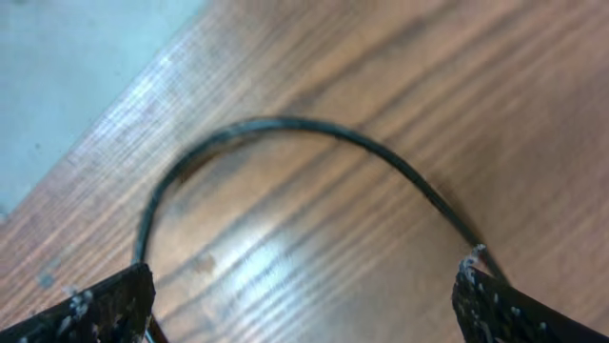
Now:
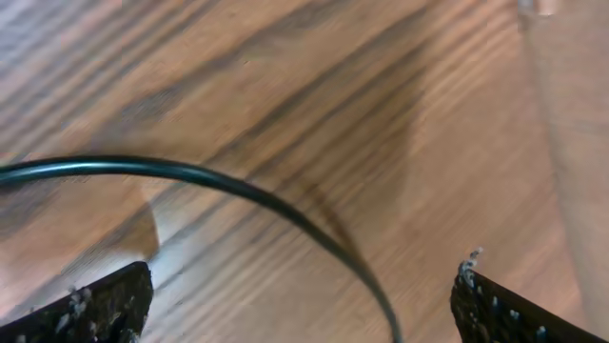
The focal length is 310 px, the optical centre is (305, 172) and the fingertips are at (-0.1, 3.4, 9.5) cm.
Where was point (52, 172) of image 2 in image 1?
[253, 128]
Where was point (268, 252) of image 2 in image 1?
[388, 222]
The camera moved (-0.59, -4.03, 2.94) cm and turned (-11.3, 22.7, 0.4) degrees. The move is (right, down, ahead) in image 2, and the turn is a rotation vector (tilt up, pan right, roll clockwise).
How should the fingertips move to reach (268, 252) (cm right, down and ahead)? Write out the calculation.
In image 1: (388, 222)
Lens distortion: small
Corrected for the turn = (388, 222) rotated by (11.3, -22.7, -0.4) degrees = (263, 159)
Shift in y = 159 - 252 = -93 px
Pixels from centre = 159 - 172 = -13 px
Depth = (focal length * move down - pixels from centre * move ahead) / shift = (310 * (-4.03) - (-13) * 2.94) / (-93) = (-1249.3 - (-38.22)) / (-93) = -1211.08 / (-93) = 13.0 cm
Right of the camera = (x - centre x) * depth / focal length = (268 - 305) * 13.0 / 310 = -1.6 cm
Down from the camera = (y - centre y) * depth / focal length = (252 - 172) * 13.0 / 310 = 3.4 cm
Offset = (right, down, depth) - fingertips = (-1.6, 3.4, 13.0) - (-0.1, 3.4, 9.5) = (-1.5, 0.0, 3.5) cm
Between the fingers? no
